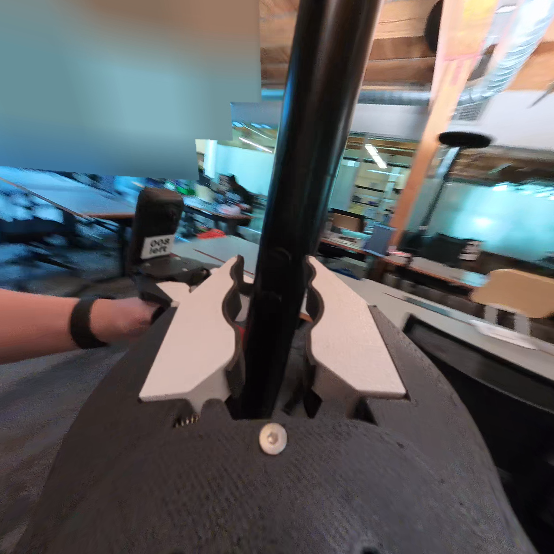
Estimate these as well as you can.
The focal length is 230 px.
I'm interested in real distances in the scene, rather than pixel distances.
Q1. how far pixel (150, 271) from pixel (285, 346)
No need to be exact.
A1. roughly 16 cm

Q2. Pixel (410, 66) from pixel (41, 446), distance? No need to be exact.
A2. Estimated: 588 cm.

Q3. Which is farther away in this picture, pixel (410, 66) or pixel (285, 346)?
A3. Pixel (410, 66), I'd say.

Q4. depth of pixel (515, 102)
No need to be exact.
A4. 325 cm or so.

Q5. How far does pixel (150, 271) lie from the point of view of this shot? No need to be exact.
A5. Maybe 25 cm.

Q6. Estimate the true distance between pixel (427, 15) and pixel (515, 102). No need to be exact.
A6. Straight line: 185 cm.

